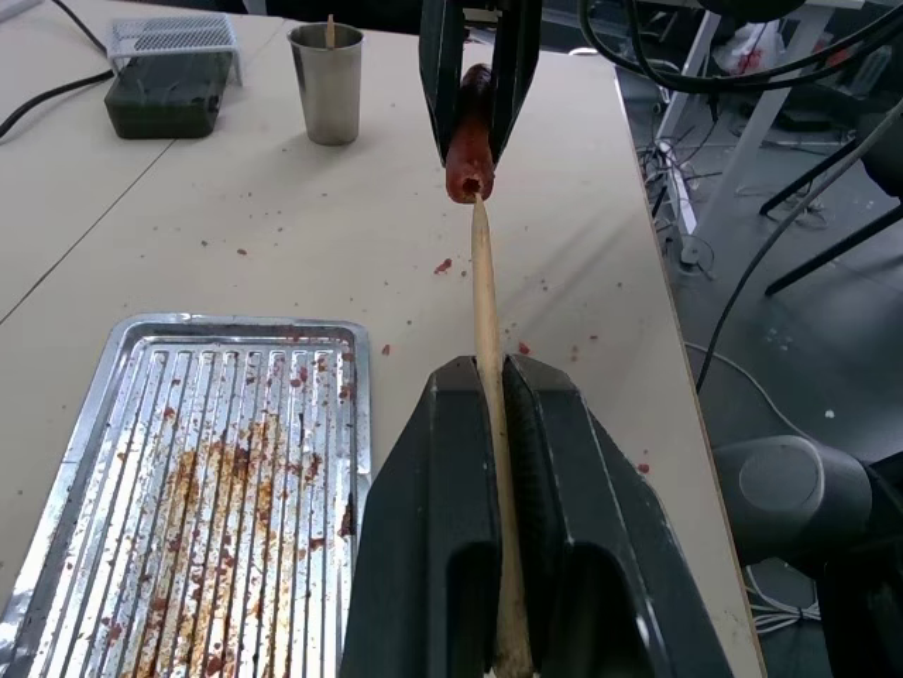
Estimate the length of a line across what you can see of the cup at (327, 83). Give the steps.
True span ≈ 5.0 cm
Endpoints: (300, 88), (360, 79)
Span in pixels = √((360 - 300)² + (88 - 79)²) = 61 px
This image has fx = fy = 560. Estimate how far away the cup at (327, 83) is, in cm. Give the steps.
Distance = focal length × true span / span in pixels = 560 × 5.0 / 61 = 45.9 cm
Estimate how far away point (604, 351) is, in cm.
33.4
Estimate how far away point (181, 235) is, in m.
0.386
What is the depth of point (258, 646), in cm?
21.2
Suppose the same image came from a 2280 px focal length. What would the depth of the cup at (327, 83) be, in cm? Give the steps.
Distance = focal length × true span / span in pixels = 2280 × 5.0 / 61 = 186.9 cm
